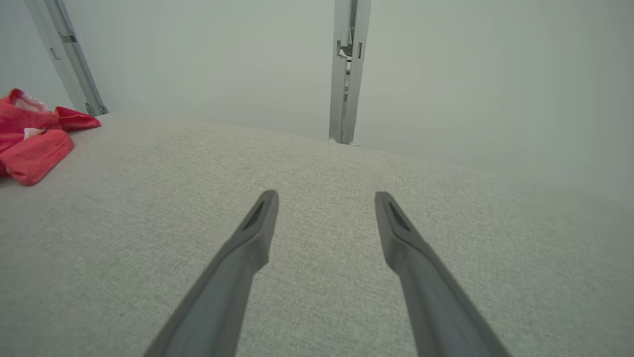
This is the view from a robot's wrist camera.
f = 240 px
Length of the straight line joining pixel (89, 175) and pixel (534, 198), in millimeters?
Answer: It comes to 593 mm.
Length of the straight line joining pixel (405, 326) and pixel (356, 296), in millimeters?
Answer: It comes to 40 mm.
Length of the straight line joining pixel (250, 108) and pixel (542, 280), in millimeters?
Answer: It comes to 770 mm.
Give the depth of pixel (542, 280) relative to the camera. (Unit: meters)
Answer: That's 0.209 m.
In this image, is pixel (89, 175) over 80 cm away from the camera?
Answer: No.
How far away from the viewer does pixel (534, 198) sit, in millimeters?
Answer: Roughly 318 mm from the viewpoint.
